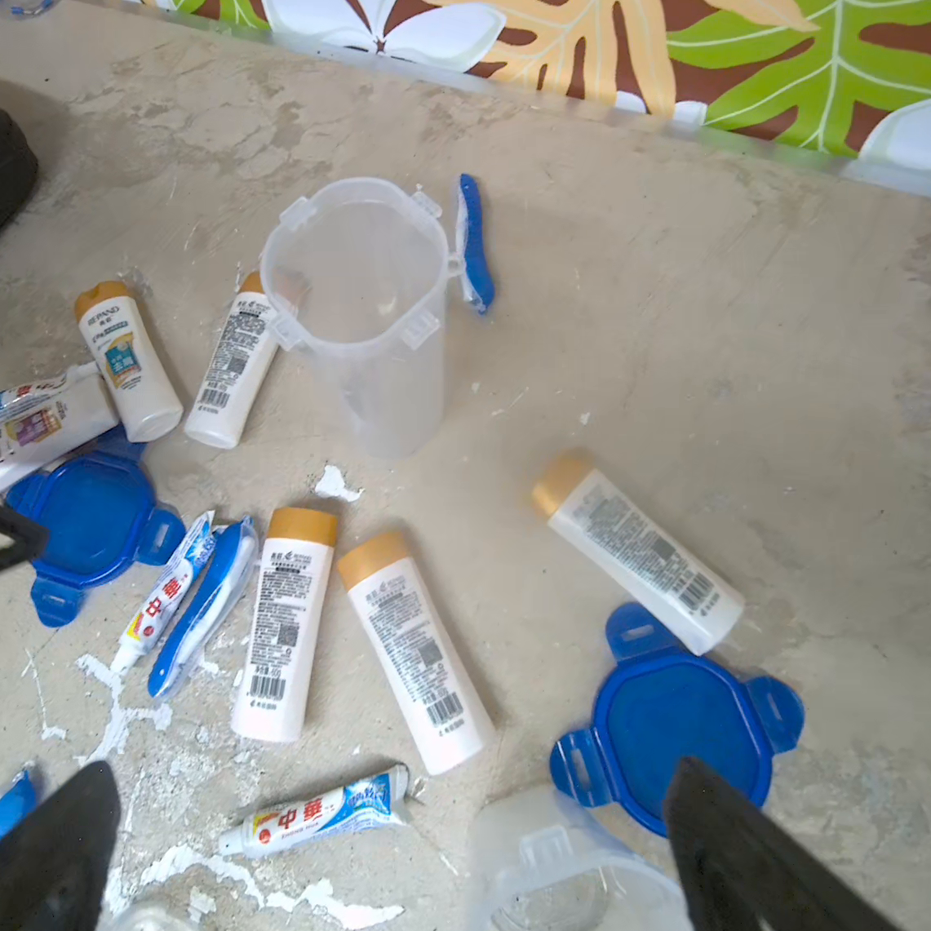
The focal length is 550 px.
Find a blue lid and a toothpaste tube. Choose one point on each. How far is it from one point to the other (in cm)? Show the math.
Blue lid: pixel (671, 709), depth: about 28.8 cm
Toothpaste tube: pixel (361, 804), depth: about 28.5 cm
Difference in the image plane: about 16.8 cm
Depth difference = 28.8 - 28.5 = 0.3 cm
Straight-line distance = sqrt(difference in the image plane^2 + depth difference^2) = sqrt(16.8^2 + 0.3^2) = 16.8 cm
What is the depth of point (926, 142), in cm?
38.3
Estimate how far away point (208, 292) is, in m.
0.413
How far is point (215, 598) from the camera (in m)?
0.332
